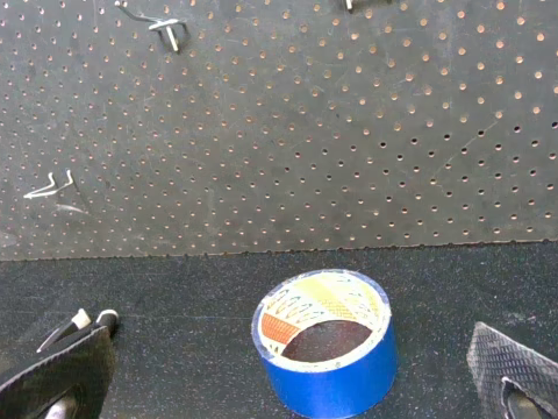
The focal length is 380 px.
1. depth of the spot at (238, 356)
298 mm
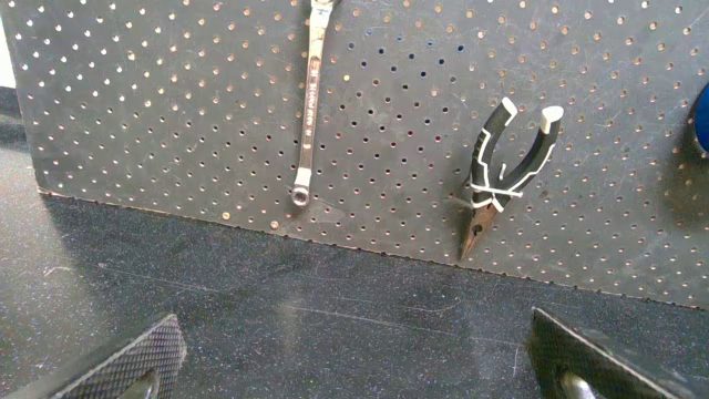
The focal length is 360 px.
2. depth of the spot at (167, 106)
334 mm
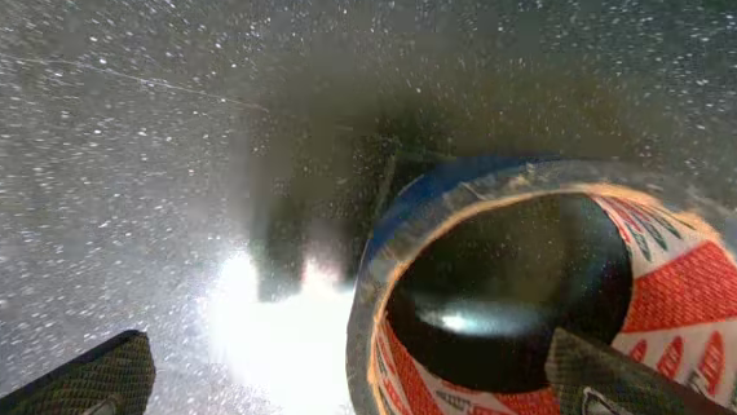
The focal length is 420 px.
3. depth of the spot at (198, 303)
150 mm
